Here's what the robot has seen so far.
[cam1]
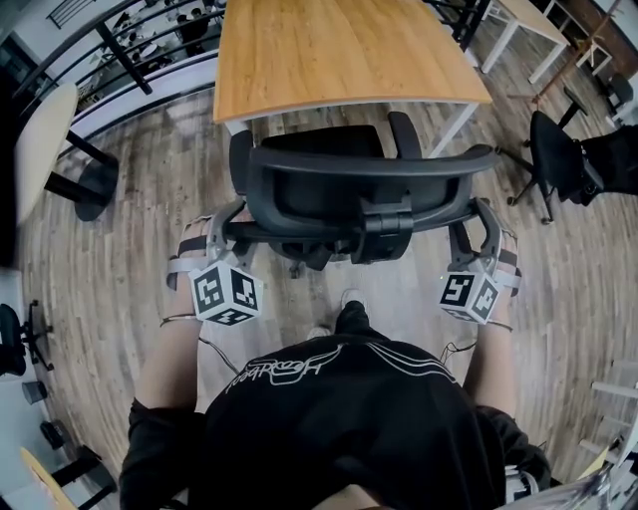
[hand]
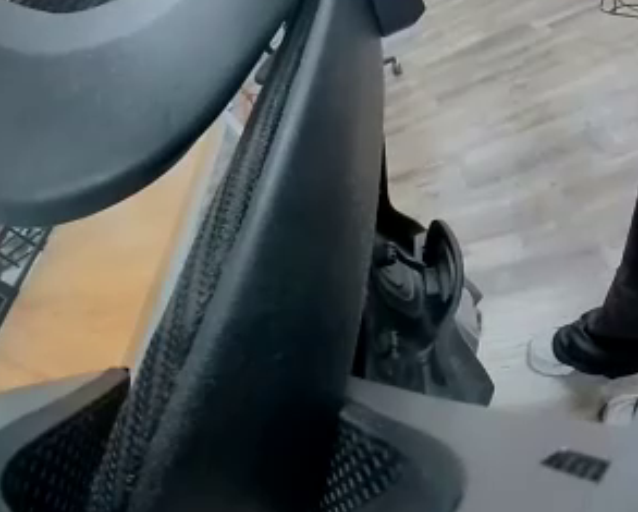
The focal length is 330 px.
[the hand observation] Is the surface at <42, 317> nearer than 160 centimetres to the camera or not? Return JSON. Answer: {"answer": true}
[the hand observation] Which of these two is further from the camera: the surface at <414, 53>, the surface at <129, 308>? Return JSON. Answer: {"answer": "surface at <414, 53>"}
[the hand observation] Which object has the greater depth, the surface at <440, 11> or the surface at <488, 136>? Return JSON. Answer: {"answer": "surface at <440, 11>"}
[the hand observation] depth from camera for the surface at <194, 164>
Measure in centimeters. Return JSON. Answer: {"answer_cm": 79.8}
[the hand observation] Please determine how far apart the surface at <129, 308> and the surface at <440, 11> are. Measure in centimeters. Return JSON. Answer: {"answer_cm": 244.0}
